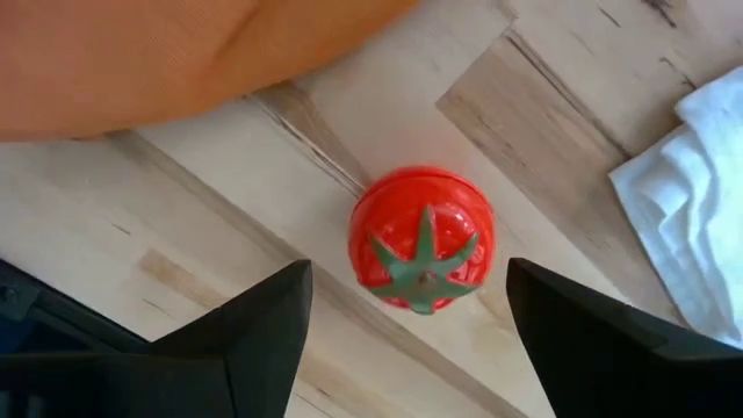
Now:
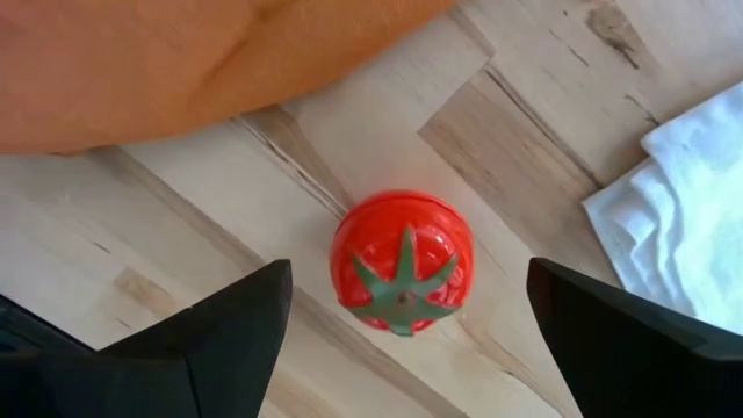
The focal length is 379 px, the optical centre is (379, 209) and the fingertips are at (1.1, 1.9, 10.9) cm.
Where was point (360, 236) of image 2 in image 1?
[378, 215]
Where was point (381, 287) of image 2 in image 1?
[400, 267]
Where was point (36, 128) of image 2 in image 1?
[49, 113]
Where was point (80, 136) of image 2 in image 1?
[91, 121]
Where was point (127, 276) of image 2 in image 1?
[150, 258]
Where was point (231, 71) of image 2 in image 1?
[240, 46]
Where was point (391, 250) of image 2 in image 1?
[409, 229]
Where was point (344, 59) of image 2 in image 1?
[357, 29]
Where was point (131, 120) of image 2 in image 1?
[142, 101]
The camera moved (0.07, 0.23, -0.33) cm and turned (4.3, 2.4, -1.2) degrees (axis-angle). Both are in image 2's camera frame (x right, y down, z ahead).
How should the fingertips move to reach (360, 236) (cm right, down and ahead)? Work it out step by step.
In image 1: (378, 215)
Lens distortion: small
Without the rotation = (378, 215) rotated by (-4.3, -2.4, 1.2) degrees = (362, 243)
Shift in y = 243 - 236 = 7 px, too small to triangulate
Depth by eye ≈ 12.6 cm
Right of the camera = (x - centre x) · depth / focal length = (360 - 379) · 12.6 / 379 = -0.6 cm
Down from the camera = (y - centre y) · depth / focal length = (236 - 209) · 12.6 / 379 = 0.9 cm
Offset = (right, down, depth) - fingertips = (-0.6, 0.9, 12.6) - (1.1, 1.9, 10.9) = (-1.7, -1.0, 1.7) cm
If I closed now, would that point be between the fingertips? no
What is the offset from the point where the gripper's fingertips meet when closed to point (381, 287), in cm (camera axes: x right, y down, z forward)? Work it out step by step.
In image 1: (400, 267)
Lens distortion: small
Without the rotation = (400, 267) rotated by (-4.3, -2.4, 1.2) degrees = (383, 297)
Shift in y = 297 - 287 = 10 px
Pixels from centre = 297 - 209 = 88 px
Depth = (focal length · move down - pixels from centre · move ahead) / shift = (379 · 0.23 - 88 · (-0.33)) / 10 = (87.17 - (-29.04)) / 10 = 116.21 / 10 = 11.6 cm
Right of the camera = (x - centre x) · depth / focal length = (381 - 379) · 11.6 / 379 = 0.1 cm
Down from the camera = (y - centre y) · depth / focal length = (287 - 209) · 11.6 / 379 = 2.4 cm
Offset = (right, down, depth) - fingertips = (0.1, 2.4, 11.6) - (1.1, 1.9, 10.9) = (-1.0, 0.5, 0.7) cm
If I closed now, would that point be between the fingertips? yes
